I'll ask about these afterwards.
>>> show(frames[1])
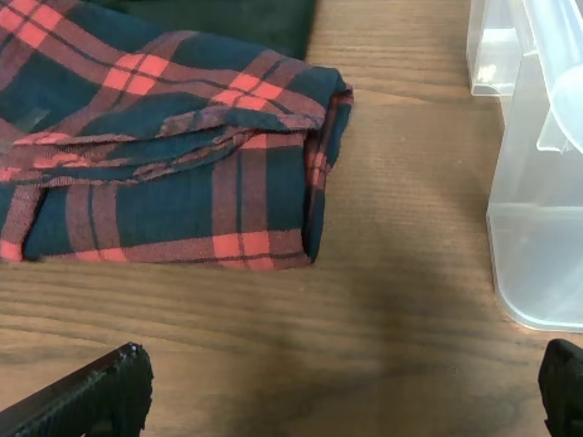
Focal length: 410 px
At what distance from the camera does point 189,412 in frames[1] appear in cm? 19.2cm
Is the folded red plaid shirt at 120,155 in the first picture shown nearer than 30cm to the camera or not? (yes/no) Yes
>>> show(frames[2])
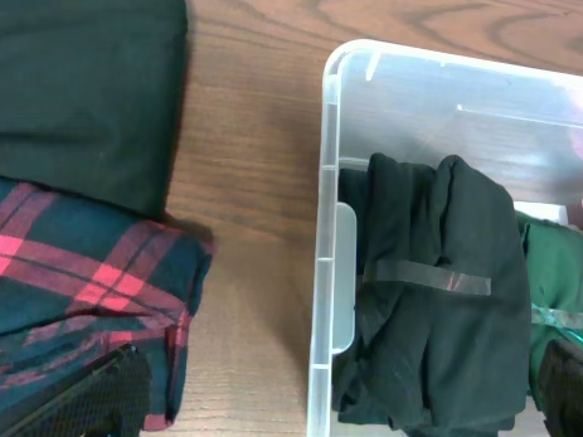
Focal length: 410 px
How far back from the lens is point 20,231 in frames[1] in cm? 23.0cm
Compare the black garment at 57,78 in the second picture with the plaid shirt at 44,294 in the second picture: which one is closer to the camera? The plaid shirt
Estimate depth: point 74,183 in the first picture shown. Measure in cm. 22.8cm
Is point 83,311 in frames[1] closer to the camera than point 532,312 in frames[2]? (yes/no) Yes
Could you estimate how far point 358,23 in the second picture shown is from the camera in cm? 41.5cm
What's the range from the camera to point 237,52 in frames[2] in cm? 39.3cm
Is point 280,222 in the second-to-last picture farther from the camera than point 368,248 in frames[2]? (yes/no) No
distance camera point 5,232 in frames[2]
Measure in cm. 27.7cm
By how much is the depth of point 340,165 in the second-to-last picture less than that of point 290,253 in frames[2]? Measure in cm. 7.9cm
